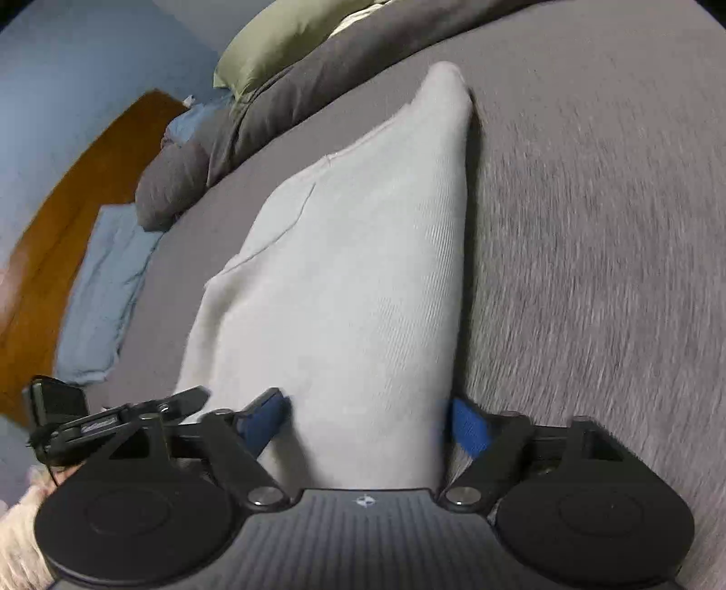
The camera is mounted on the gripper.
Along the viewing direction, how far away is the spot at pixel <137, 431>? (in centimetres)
~7.8 centimetres
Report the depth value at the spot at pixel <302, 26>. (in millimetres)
~663 millimetres
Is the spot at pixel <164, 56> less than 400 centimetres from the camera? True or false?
true
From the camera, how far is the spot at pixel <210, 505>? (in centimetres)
~5.2 centimetres
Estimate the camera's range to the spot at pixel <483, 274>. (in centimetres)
~20.3 centimetres
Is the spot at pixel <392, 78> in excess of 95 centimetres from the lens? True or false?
false
